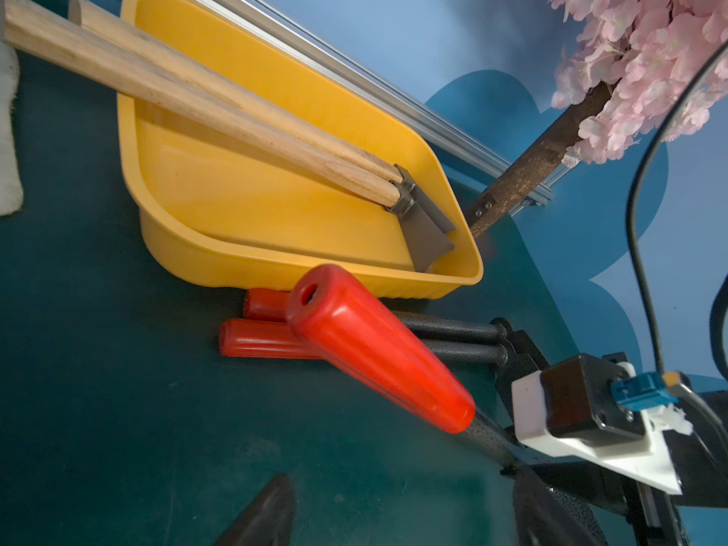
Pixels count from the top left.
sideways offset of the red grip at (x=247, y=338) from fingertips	10.8 cm left
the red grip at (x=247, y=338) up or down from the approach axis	down
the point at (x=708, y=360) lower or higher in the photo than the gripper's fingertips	higher
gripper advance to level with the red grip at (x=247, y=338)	12.0 cm
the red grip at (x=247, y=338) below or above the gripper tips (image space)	above
